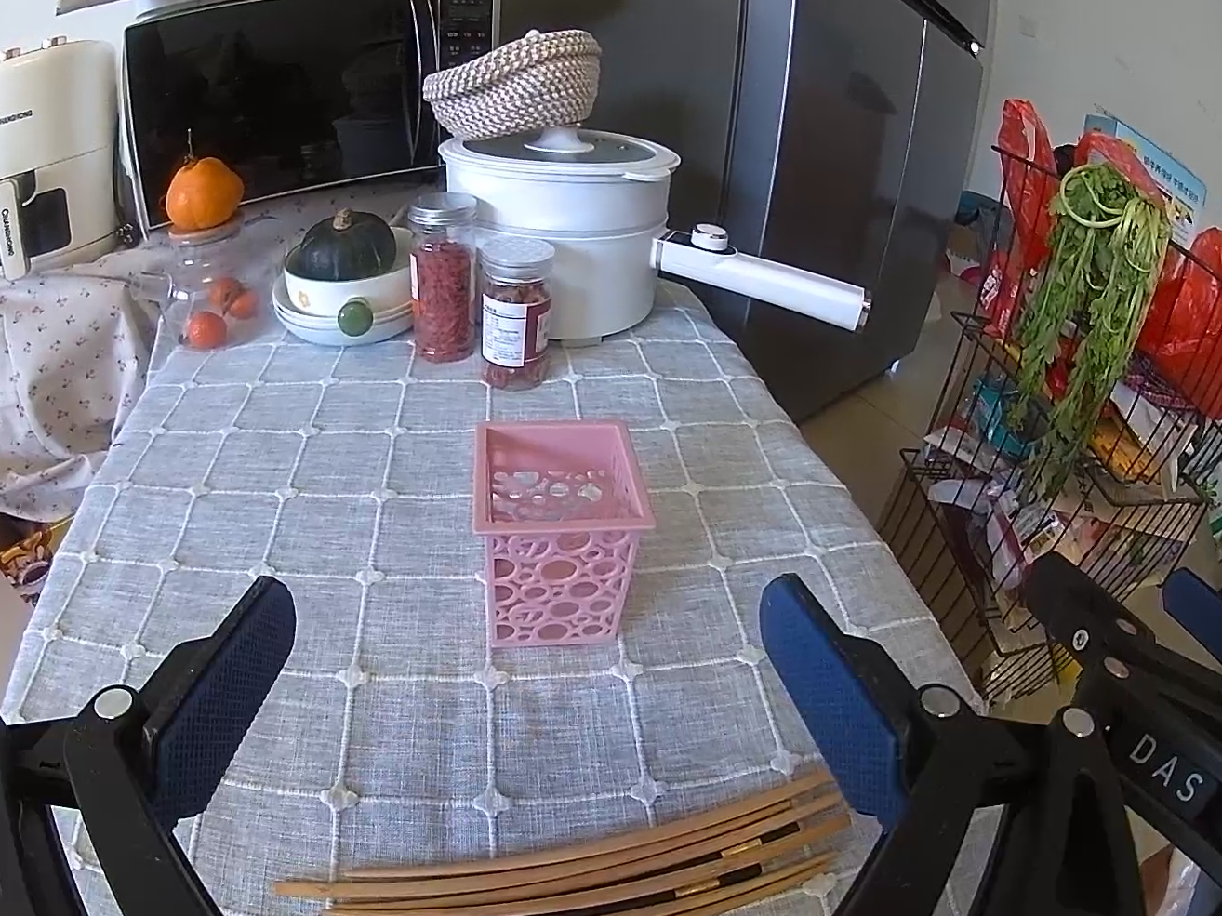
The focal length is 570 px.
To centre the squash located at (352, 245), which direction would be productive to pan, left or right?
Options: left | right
left
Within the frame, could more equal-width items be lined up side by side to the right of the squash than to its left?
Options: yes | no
yes
